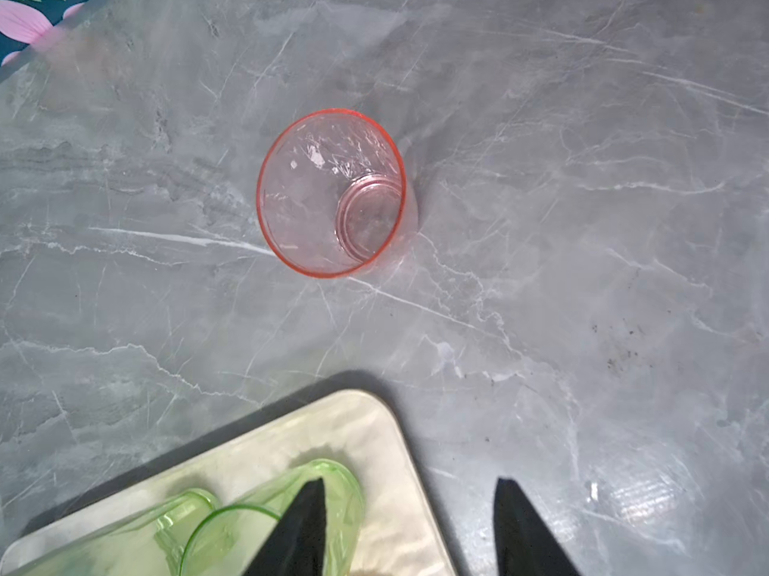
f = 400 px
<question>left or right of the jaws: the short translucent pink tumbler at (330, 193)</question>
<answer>left</answer>
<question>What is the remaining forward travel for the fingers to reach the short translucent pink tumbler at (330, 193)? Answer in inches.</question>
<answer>9.4 in</answer>
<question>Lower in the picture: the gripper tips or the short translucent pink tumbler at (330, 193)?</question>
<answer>the gripper tips</answer>
